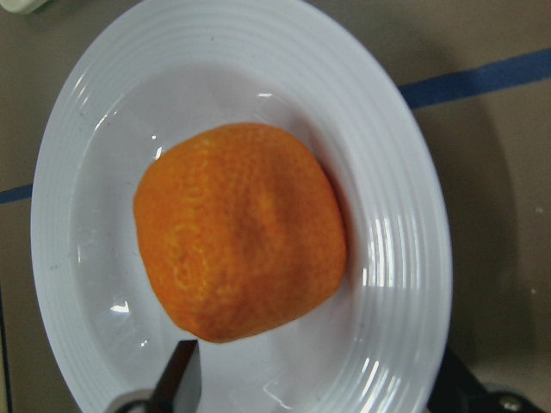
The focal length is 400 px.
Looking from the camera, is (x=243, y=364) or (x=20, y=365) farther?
(x=20, y=365)

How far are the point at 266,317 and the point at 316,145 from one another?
64 mm

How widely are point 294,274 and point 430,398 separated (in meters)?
0.065

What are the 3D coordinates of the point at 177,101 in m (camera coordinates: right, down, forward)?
(-0.046, -0.049, 0.186)

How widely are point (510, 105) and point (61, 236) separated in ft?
0.731

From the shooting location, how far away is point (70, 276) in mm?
222

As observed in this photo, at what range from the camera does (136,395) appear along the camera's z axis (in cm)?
20.0

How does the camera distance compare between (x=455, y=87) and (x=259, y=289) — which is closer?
(x=259, y=289)

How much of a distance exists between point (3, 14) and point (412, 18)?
321 mm

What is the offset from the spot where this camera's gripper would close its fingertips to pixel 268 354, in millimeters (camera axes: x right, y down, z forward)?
(-16, 8, 18)

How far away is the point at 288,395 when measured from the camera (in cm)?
16.3

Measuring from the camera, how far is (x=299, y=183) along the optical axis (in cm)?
12.5

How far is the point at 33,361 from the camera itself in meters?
0.308

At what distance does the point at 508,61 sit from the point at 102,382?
233mm

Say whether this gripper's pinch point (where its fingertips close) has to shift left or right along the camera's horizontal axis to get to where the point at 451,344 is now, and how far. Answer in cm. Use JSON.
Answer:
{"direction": "right", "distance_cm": 5.2}

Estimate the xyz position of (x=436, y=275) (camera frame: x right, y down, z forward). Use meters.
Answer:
(0.048, 0.021, 0.121)

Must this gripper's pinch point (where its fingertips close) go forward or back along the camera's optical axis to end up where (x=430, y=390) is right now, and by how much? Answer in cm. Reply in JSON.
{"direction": "back", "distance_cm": 3.7}

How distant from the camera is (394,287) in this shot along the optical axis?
0.129 m

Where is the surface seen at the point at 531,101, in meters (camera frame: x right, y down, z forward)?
(0.083, -0.034, 0.130)

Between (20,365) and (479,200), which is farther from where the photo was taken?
(20,365)

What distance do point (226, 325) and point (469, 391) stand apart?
0.071m

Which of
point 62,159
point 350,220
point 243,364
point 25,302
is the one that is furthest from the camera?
point 25,302

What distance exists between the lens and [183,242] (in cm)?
11.4

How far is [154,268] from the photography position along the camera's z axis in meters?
0.123

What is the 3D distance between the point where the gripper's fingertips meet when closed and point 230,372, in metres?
0.048

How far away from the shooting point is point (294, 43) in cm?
14.1

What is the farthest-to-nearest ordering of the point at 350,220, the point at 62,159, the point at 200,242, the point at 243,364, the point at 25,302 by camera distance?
the point at 25,302, the point at 62,159, the point at 243,364, the point at 350,220, the point at 200,242
